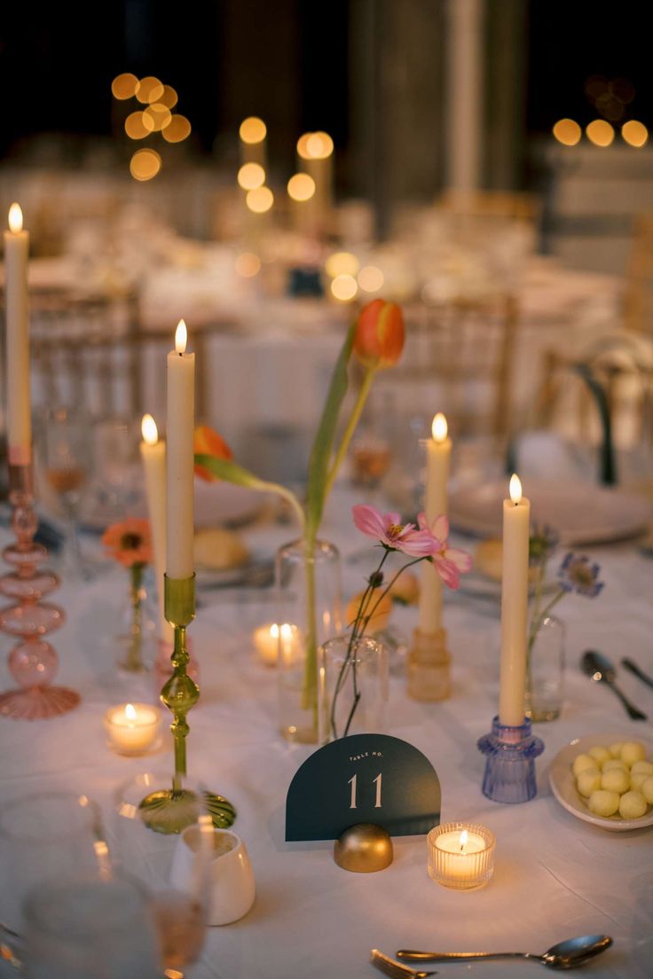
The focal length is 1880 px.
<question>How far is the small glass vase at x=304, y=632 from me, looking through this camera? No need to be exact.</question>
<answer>Approximately 1.6 meters.</answer>
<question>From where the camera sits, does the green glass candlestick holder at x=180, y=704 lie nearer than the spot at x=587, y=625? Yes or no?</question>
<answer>Yes.</answer>
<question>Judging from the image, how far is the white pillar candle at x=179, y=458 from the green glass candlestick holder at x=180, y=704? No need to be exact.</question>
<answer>Approximately 0.2 meters.</answer>
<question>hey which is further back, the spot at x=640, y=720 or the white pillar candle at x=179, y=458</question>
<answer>The spot at x=640, y=720.</answer>
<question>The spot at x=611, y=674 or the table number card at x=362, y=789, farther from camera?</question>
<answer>The spot at x=611, y=674.</answer>
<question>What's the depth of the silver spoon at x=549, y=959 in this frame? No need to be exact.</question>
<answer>Approximately 1.3 meters.</answer>
